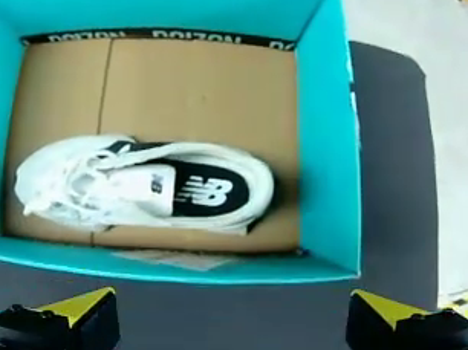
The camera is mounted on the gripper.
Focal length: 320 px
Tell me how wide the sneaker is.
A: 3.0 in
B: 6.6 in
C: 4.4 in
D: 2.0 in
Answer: A
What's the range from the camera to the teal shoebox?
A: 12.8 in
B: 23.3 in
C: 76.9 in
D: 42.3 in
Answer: A
